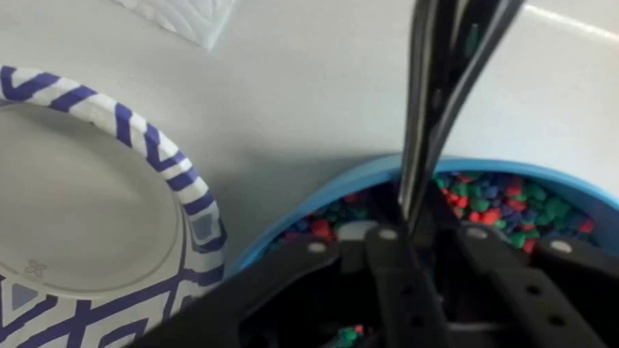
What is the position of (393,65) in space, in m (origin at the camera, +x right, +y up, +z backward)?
(0.033, 0.043, -0.200)

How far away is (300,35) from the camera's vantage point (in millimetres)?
194

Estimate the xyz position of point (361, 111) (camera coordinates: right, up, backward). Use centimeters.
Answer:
(2.2, 2.6, -20.9)

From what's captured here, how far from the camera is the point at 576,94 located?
207 mm

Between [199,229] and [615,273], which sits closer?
[615,273]

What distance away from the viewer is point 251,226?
0.237 meters

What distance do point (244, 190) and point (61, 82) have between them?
9.0cm

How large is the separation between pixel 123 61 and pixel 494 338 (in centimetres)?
16.7

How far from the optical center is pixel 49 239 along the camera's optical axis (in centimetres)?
23.6

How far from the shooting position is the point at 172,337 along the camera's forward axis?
0.297 ft

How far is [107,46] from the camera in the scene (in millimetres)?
195

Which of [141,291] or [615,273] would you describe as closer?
[615,273]

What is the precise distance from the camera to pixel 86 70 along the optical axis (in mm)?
199

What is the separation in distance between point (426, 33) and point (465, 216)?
8.8cm

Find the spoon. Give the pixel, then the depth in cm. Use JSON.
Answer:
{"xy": [450, 65], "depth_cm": 12.3}

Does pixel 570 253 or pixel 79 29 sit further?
pixel 79 29

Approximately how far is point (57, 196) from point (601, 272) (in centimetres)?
21.0

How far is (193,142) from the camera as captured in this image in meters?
0.215
